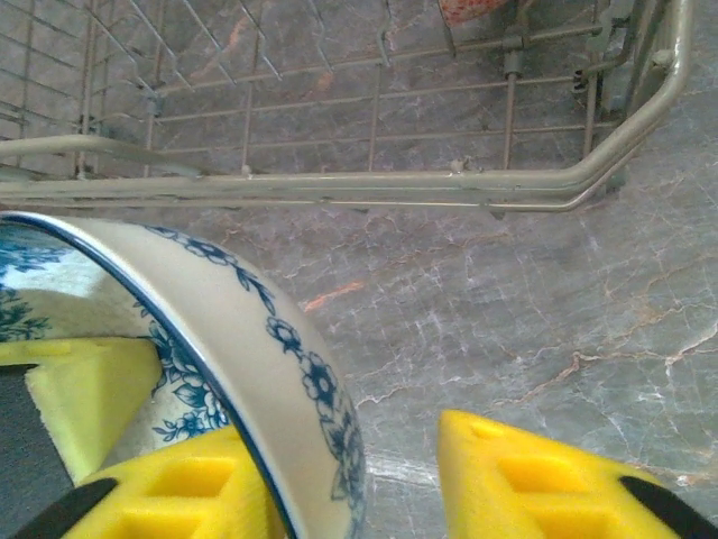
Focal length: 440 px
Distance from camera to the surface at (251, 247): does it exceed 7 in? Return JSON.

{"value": true}

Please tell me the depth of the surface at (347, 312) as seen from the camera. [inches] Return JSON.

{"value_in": 13.2}

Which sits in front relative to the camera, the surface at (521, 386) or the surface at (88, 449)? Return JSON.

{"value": "surface at (88, 449)"}

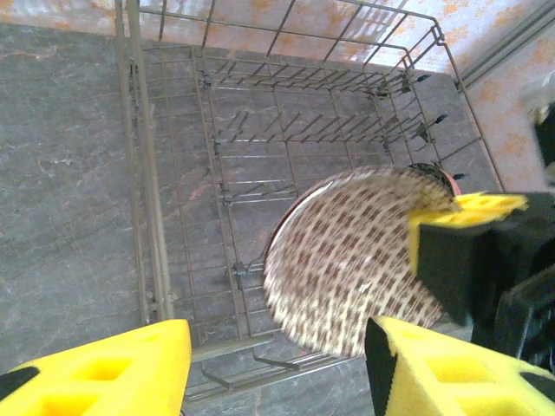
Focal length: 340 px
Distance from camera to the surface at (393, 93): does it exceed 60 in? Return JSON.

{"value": false}

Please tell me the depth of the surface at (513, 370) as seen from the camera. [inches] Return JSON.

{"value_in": 2.5}

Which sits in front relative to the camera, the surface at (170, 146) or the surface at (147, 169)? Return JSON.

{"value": "surface at (147, 169)"}

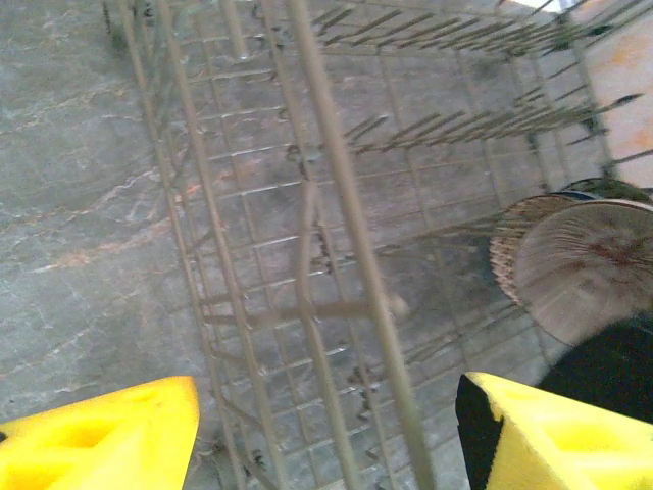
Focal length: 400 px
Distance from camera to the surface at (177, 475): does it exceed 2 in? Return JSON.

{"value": true}

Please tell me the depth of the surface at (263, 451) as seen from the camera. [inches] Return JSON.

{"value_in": 11.8}

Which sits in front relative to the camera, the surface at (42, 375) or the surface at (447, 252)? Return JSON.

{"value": "surface at (42, 375)"}

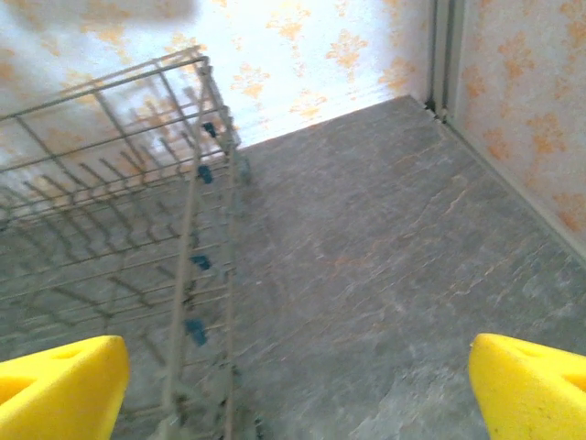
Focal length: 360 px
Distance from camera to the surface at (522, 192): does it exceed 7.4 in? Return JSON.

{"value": true}

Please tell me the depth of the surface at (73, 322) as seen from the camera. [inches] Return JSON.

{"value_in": 16.1}

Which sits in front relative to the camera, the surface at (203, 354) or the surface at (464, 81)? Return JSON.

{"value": "surface at (203, 354)"}

